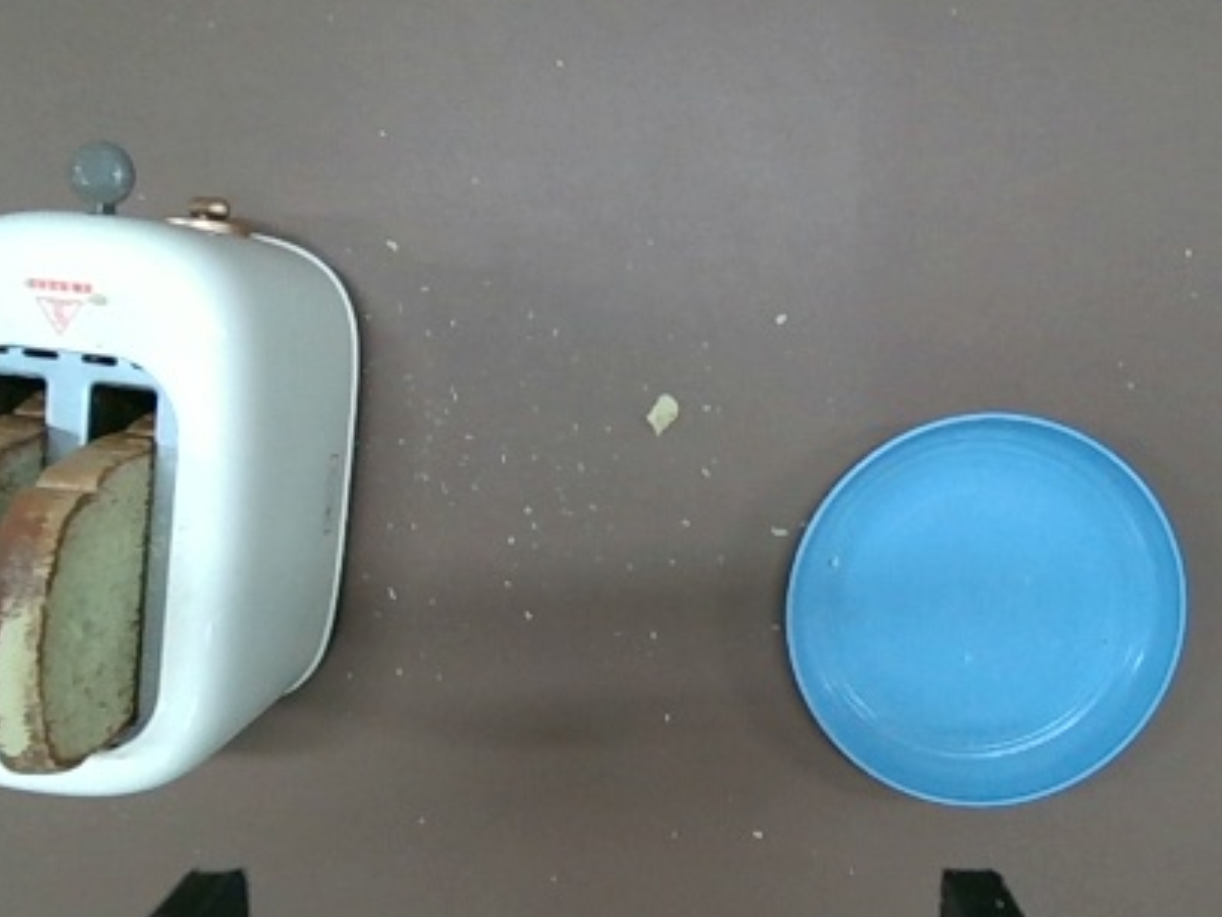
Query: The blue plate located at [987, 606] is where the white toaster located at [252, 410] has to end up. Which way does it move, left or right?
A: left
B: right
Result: B
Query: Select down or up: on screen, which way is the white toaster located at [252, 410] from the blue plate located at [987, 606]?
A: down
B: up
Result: B
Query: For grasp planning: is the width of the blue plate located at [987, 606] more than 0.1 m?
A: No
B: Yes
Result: B
